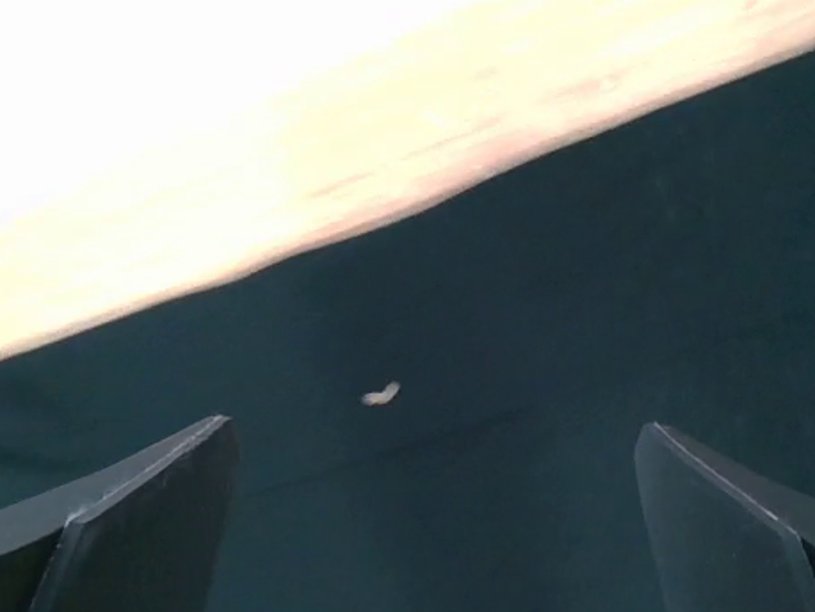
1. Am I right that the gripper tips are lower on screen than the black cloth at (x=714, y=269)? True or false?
True
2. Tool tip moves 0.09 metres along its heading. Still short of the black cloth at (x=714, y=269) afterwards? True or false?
True
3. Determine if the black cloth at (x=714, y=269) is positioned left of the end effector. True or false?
False
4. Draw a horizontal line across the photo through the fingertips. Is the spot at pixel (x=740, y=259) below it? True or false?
False
